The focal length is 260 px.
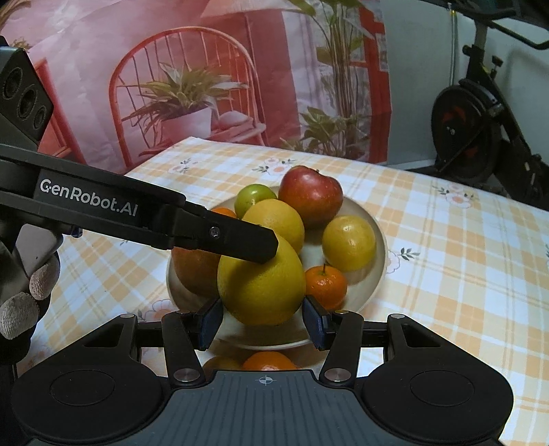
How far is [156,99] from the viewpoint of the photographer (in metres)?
0.56

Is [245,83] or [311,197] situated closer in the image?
[311,197]

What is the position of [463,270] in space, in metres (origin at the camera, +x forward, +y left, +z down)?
(0.185, -0.189, 0.028)

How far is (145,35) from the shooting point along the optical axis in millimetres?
438

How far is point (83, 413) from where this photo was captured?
34 mm

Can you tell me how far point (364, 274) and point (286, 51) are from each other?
2.255 feet

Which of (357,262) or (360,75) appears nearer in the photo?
(357,262)

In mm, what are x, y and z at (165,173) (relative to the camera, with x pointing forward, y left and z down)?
(464, 190, -129)

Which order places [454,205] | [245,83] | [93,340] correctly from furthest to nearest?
[245,83]
[454,205]
[93,340]

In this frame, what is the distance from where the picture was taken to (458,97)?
2.498 feet

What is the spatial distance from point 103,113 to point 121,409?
728 millimetres

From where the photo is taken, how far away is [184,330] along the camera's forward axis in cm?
8.2

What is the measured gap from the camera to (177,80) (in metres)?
0.55

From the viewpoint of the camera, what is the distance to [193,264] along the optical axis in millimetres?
192

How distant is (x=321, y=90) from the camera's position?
689 millimetres

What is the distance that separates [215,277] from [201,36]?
2.095 ft

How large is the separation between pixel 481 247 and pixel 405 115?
1.28 m

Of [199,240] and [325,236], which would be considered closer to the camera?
[199,240]

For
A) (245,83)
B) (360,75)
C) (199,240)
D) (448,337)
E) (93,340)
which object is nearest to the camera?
(93,340)

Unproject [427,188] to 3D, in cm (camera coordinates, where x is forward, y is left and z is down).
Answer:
(29.0, -22.3, -7.0)

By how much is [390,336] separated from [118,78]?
28.85 inches

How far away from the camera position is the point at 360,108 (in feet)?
2.47

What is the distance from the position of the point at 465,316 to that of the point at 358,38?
2.792 feet
